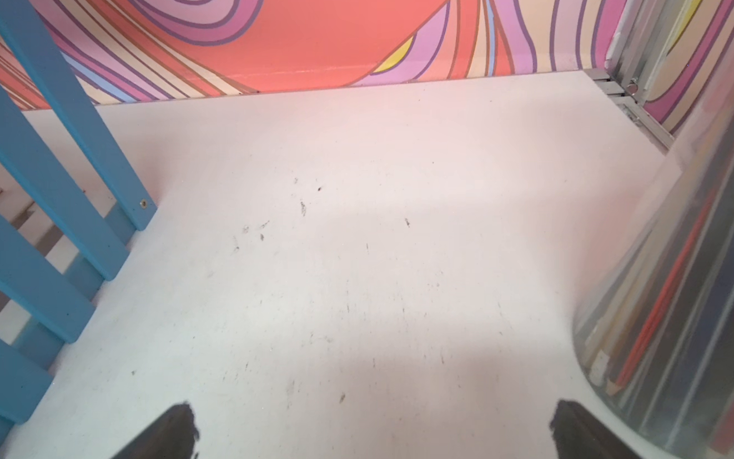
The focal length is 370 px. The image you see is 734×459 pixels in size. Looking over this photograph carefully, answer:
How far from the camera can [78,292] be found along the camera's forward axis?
0.211 m

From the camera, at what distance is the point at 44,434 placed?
6.96 inches

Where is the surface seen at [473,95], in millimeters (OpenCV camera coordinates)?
(102, -119, 347)

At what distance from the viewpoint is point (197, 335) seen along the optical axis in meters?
0.203

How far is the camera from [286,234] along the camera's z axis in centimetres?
24.5

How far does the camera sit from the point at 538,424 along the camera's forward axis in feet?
0.541

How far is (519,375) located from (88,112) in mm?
269

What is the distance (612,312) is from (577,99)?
0.251m

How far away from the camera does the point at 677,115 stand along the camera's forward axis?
0.321 metres

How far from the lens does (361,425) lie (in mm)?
170

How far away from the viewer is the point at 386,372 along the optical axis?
18.4 cm

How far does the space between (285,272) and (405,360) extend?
8.6 cm

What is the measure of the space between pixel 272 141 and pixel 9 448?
0.227 metres

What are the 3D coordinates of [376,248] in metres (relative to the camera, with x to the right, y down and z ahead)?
(0.006, 0.010, 0.234)

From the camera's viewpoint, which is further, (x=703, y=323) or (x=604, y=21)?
(x=604, y=21)

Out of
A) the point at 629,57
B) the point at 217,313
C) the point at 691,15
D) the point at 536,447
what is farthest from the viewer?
the point at 629,57

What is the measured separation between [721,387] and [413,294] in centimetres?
12.9

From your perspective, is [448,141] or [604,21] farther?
[604,21]

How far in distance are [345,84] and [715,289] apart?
1.191 feet

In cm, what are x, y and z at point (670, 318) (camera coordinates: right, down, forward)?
(10.3, 2.8, 12.5)

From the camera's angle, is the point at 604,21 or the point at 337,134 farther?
the point at 604,21

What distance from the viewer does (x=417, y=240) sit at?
0.236 metres

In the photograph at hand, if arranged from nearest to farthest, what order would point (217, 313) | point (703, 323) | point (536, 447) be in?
point (703, 323)
point (536, 447)
point (217, 313)
